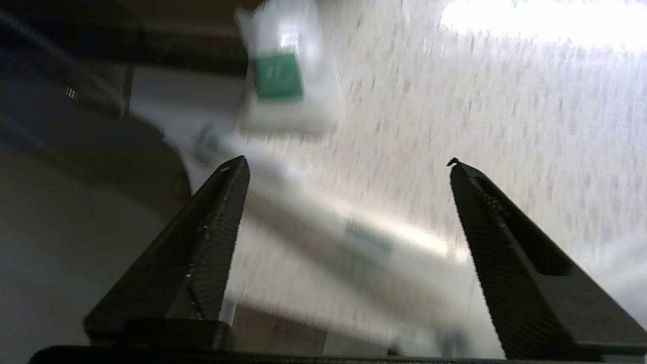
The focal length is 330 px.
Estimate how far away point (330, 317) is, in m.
0.20
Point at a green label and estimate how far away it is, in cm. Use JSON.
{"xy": [277, 85], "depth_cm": 18.7}
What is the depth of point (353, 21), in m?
0.21
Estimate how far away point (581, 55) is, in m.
0.18
